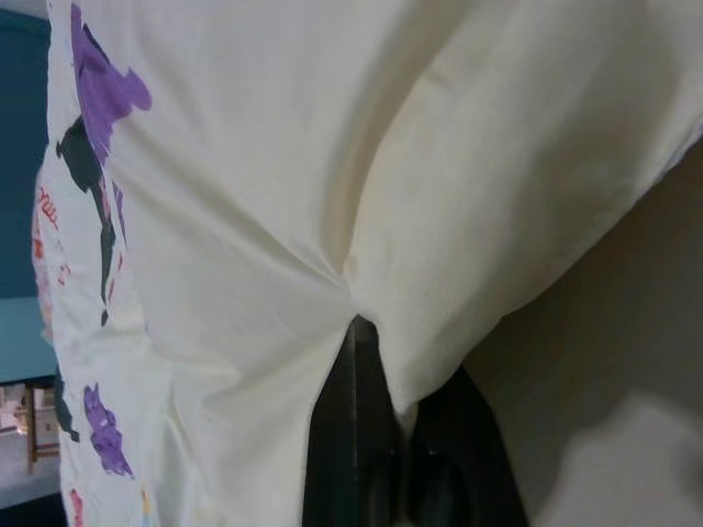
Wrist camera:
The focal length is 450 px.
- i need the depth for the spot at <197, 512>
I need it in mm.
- Roughly 272 millimeters.
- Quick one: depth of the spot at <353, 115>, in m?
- Roughly 0.078 meters.
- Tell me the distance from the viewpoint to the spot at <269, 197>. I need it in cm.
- Roughly 10.4 centimeters.
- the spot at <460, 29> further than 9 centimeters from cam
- No.
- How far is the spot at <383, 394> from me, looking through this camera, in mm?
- Roughly 68 millimeters.
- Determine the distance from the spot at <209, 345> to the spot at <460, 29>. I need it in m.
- Roughly 0.119 meters.
